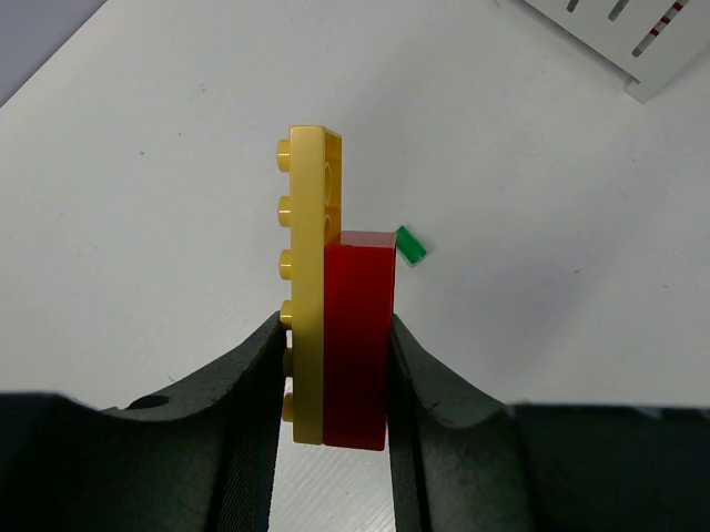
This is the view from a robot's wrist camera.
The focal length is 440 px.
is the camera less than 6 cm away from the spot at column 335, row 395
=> No
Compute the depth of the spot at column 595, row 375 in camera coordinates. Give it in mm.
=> 335 mm
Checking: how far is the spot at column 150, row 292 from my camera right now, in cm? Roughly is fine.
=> 38 cm
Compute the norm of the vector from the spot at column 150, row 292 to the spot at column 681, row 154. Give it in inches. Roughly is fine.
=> 18 in
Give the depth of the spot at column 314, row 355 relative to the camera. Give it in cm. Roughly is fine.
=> 13 cm
